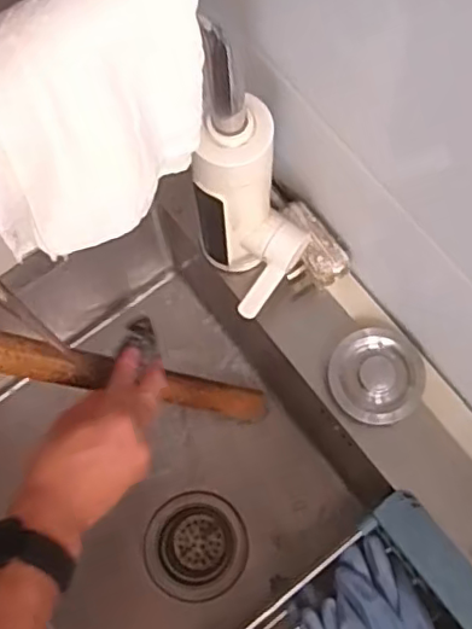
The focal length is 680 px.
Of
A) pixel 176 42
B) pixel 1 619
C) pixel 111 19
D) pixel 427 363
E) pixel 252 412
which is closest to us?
pixel 111 19

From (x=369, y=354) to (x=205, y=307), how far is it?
0.821ft

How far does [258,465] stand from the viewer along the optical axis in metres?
0.76

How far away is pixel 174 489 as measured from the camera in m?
0.75

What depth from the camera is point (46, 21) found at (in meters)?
0.26

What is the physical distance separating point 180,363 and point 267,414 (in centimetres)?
12.4

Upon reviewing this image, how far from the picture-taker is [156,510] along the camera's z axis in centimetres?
75.2

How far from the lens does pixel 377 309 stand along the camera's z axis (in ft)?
2.02

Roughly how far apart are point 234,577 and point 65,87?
0.59 metres

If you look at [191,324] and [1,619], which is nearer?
[1,619]

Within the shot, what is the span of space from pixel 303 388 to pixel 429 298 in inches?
8.65

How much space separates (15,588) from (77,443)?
0.363 ft

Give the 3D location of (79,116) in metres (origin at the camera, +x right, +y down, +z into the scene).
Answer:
(-0.062, -0.079, 0.273)

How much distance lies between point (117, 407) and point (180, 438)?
9.05 inches

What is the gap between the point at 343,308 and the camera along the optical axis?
0.62 metres

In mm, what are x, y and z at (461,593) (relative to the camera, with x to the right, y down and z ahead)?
(188, 232, 563)

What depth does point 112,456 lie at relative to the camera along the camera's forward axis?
1.747 ft

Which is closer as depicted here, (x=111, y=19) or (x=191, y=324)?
(x=111, y=19)

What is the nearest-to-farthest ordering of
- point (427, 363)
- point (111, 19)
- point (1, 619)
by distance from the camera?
1. point (111, 19)
2. point (1, 619)
3. point (427, 363)

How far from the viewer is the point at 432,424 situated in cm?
60.6

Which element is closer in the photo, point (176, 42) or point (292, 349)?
point (176, 42)

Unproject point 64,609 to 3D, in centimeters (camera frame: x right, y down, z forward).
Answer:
(-18.1, 31.1, 73.6)

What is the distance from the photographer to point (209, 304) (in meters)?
0.80
